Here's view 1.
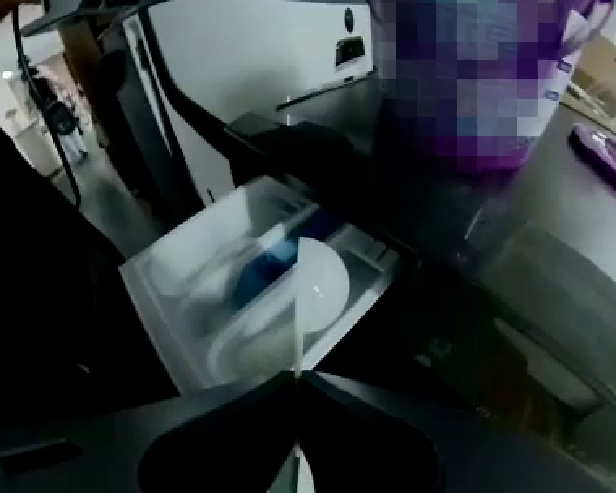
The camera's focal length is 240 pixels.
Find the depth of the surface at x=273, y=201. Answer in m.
0.238
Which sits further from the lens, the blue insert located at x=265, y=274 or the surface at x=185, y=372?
blue insert located at x=265, y=274
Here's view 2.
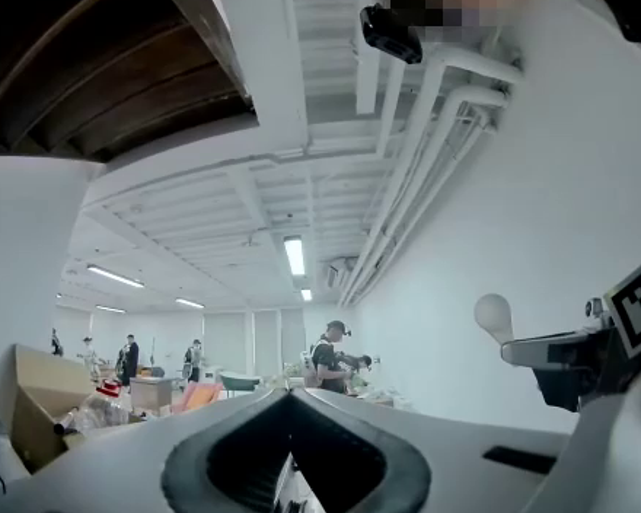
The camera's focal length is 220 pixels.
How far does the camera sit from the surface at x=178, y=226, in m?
2.296
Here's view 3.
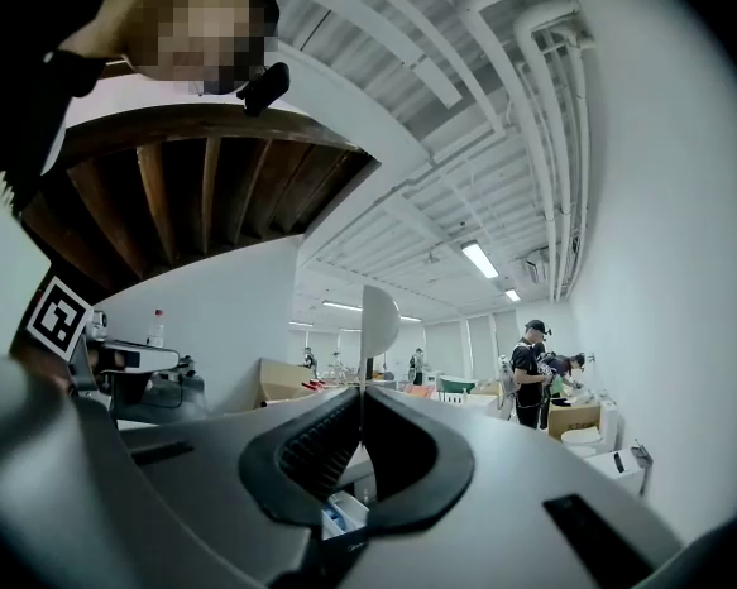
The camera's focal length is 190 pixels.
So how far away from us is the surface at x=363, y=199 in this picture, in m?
1.419
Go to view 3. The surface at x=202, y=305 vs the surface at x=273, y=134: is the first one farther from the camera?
yes
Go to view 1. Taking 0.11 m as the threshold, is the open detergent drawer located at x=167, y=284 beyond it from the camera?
yes
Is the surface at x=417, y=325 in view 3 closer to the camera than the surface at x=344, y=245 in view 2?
no
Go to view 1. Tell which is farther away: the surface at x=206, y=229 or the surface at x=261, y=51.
surface at x=261, y=51
